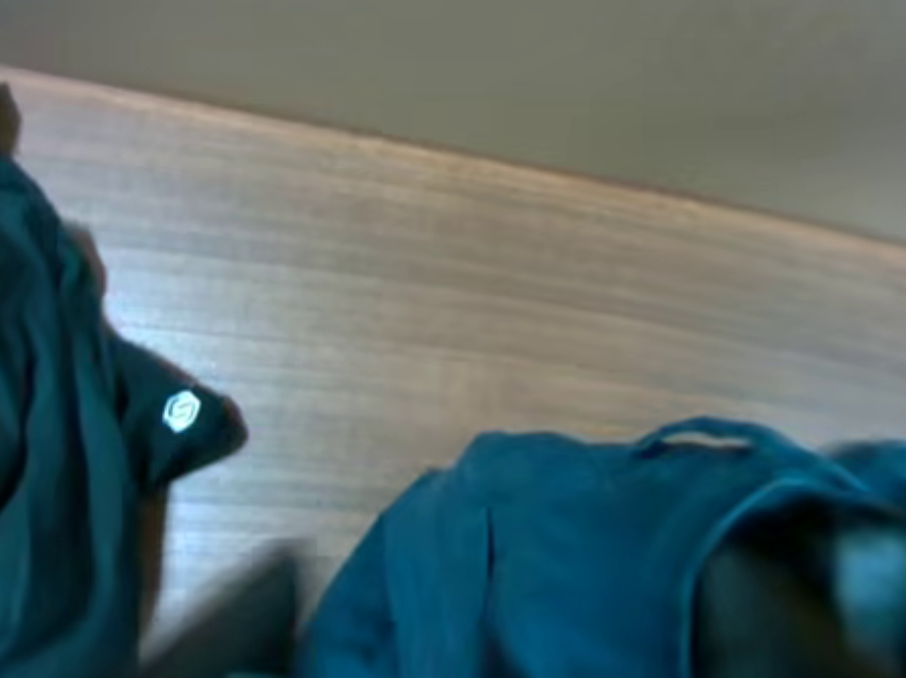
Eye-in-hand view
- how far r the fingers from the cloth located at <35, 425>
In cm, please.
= 30.1
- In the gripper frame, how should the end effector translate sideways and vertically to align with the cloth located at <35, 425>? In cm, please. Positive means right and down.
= -22.0, 9.7
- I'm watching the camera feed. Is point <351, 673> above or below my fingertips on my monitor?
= below
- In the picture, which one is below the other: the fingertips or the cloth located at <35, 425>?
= the fingertips
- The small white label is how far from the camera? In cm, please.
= 33.9
